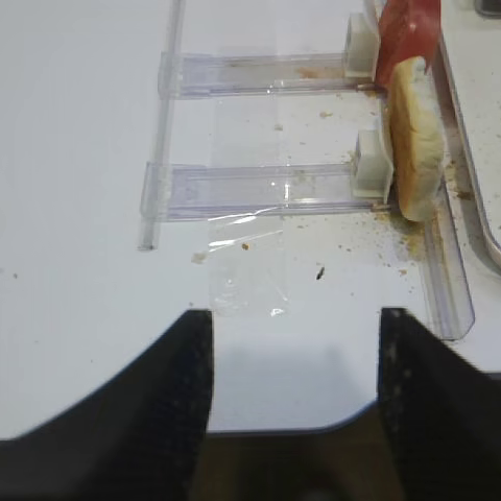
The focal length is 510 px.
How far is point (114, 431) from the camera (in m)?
0.069
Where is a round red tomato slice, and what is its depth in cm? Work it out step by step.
Position in the image: (408, 21)
Edges: (381, 42), (437, 45)
Span in pixels = sqrt((437 - 381)^2 + (45 - 42)^2) = 56 px
True span ≈ 3.6 cm
Distance from the camera = focal length * true span / span in pixels = 510 * 3.6 / 56 = 32.8 cm
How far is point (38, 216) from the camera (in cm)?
31.8
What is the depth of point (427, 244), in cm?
30.4
